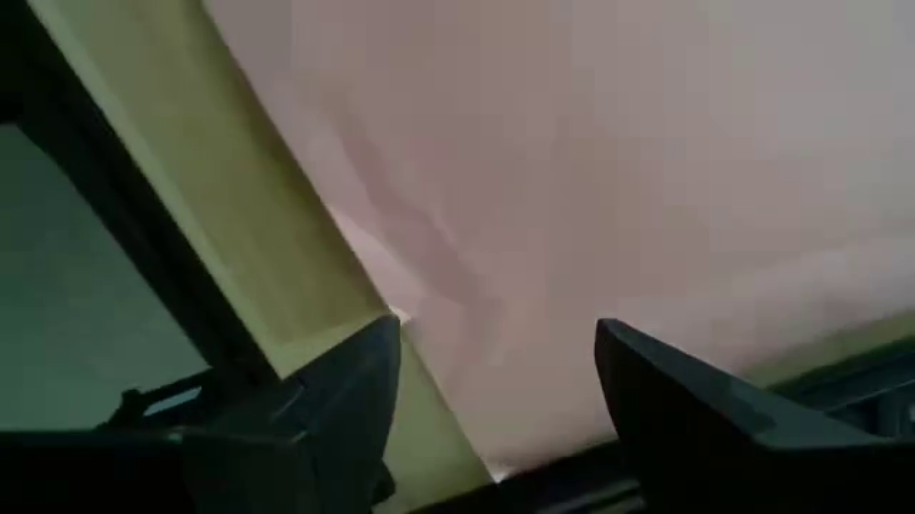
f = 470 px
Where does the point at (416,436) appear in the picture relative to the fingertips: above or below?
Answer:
Below.
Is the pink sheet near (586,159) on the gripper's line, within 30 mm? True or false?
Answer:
False.
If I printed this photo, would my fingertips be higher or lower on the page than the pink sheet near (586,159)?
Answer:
Lower.
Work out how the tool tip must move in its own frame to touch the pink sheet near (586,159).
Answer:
31 mm to the right, then 33 mm up, then 59 mm forward.
